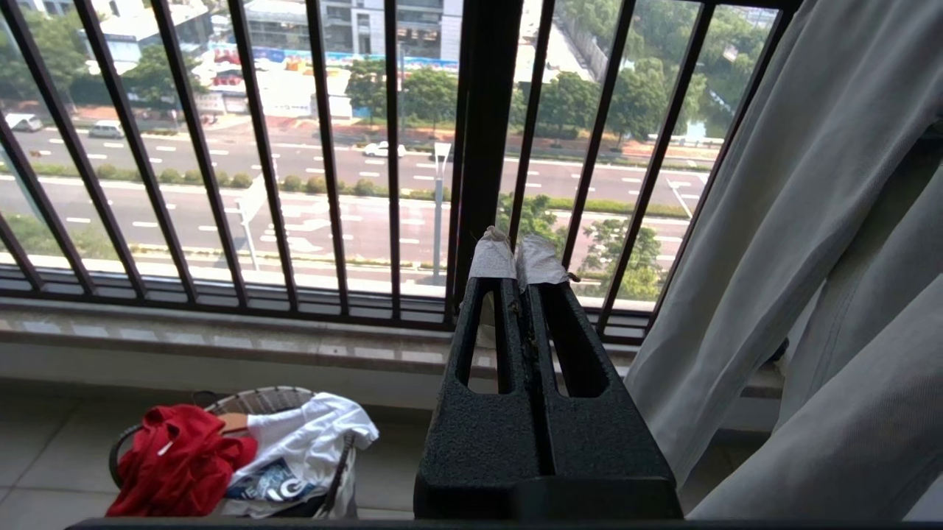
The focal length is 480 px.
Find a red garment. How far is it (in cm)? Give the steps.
Location: (177, 461)
Endpoints: (129, 446), (220, 501)
Apparent span = √((220 - 129)² + (501 - 446)²) = 106 px
True span ≈ 17.4 cm
Distance from the camera = focal length · true span / apparent span = 480 · 17.4 / 106 = 78.8 cm
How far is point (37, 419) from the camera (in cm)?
125.9
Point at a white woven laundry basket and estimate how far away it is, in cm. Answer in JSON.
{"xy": [254, 402], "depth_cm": 98.8}
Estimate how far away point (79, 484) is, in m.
1.143
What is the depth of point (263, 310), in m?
1.173
